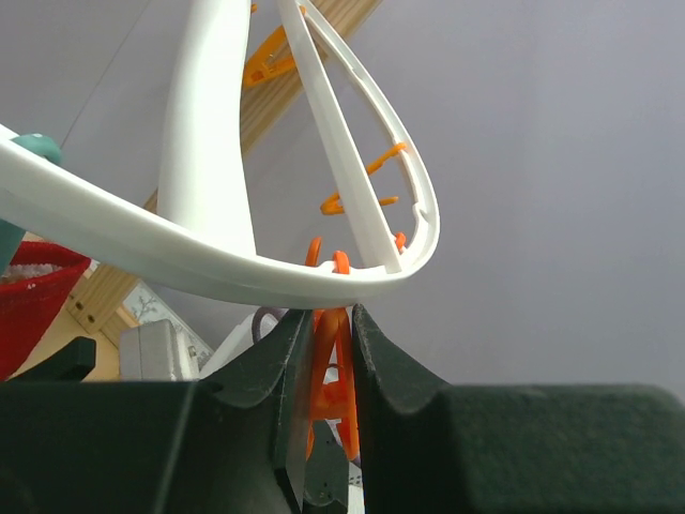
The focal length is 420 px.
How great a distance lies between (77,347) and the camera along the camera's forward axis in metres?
0.224

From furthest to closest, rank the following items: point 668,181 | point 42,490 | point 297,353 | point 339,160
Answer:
point 668,181 → point 339,160 → point 297,353 → point 42,490

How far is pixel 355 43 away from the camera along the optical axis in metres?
0.496

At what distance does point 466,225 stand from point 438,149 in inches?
4.08

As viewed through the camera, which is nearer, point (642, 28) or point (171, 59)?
point (642, 28)

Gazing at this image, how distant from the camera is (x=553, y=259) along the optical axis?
531 mm

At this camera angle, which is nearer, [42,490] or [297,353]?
[42,490]

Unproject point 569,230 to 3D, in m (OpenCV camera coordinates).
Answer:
(0.290, -0.037, 0.512)

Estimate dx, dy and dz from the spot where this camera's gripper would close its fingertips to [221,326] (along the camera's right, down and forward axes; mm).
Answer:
(-183, 88, 533)

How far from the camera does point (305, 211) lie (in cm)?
59.3

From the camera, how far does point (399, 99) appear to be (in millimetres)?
506

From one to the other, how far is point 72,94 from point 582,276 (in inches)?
29.79

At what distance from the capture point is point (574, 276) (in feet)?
1.746

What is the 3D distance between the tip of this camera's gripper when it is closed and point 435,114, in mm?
421

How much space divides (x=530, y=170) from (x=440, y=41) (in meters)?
0.184

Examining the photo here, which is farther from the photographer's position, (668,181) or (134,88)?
(134,88)

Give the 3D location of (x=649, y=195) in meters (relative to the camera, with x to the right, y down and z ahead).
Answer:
(0.363, -0.075, 0.477)

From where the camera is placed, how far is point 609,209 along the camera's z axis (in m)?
0.492

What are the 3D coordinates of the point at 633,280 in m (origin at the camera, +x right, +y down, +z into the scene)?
(0.373, 0.024, 0.517)

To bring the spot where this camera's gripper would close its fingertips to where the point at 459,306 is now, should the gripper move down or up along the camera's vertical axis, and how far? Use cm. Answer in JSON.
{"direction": "down", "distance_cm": 4.6}

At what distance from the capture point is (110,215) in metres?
0.077

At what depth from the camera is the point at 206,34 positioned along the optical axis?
15.2 centimetres

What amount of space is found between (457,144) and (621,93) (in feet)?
0.577

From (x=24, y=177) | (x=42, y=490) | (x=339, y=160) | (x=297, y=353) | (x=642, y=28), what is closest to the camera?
(x=42, y=490)

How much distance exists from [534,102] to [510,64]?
0.050m

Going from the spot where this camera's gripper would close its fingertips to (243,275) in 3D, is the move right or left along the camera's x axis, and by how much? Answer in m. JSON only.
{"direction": "left", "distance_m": 0.020}

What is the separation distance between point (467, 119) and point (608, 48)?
0.507 ft
